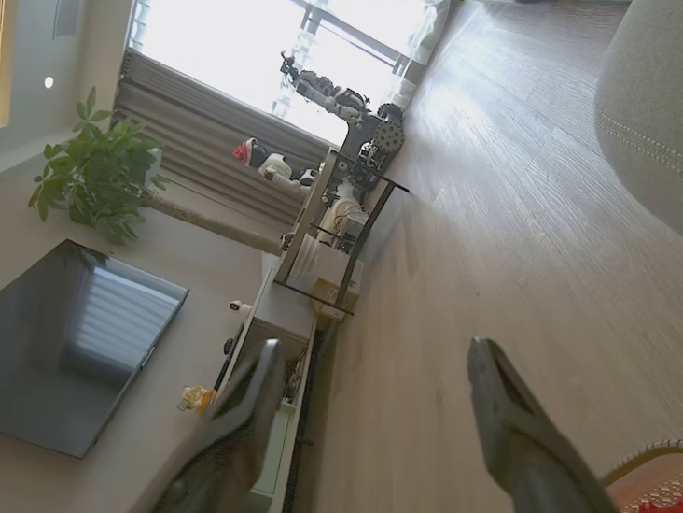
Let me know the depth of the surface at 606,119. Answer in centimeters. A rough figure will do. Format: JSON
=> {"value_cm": 35}
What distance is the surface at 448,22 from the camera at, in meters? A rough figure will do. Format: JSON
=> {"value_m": 3.42}
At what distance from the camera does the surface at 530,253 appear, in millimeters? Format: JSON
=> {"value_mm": 1052}
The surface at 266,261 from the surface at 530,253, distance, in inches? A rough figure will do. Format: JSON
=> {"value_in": 100}
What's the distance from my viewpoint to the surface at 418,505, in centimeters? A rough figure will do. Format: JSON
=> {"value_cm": 106}
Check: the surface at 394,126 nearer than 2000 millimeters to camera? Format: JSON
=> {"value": false}
